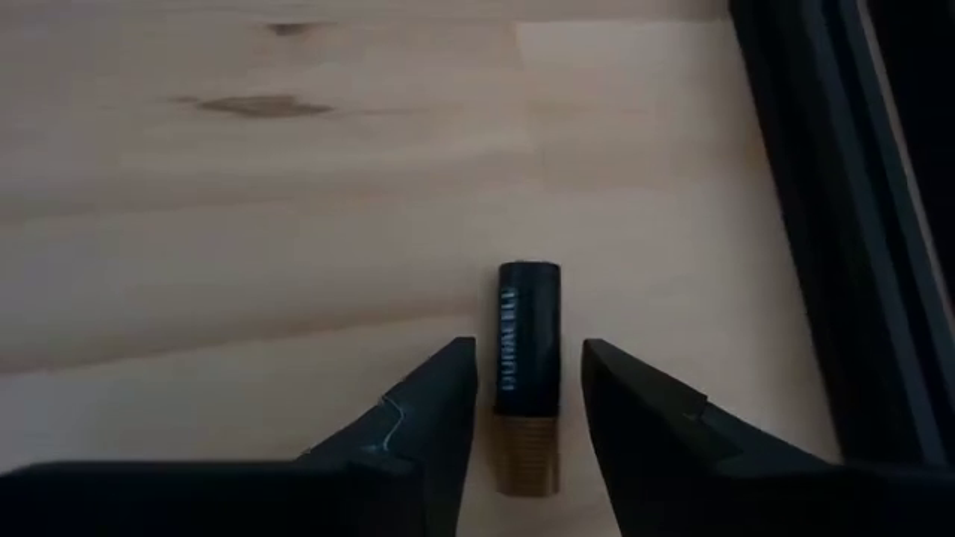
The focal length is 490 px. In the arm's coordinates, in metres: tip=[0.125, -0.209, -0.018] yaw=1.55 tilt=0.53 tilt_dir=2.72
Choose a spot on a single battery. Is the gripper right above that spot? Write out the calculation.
Single battery: at (525, 372)
Spot straight below the gripper: (530, 352)
Offset right in the picture: about -0.004 m
Offset up in the picture: about -0.004 m
Picture right, in the arm's axes = (cos(yaw), sin(yaw)) = (cos(1.55), sin(1.55)) = (0.021, 1.000)
Picture up, in the arm's axes = (-sin(yaw), cos(yaw)) = (-1.000, 0.021)
Move = offset right * picture right + offset up * picture up = -0.004 * (0.021, 1.000) + (-0.004) * (-1.000, 0.021) = (0.004, -0.004) m
Goal = tip + move = (0.125, -0.209) + (0.004, -0.004) = (0.129, -0.213) m
Length of the move = sqrt(0.004^2 + (-0.004)^2) = 0.006 m
Lined up (within 0.02 m)? 0.006 < 0.02, so yes
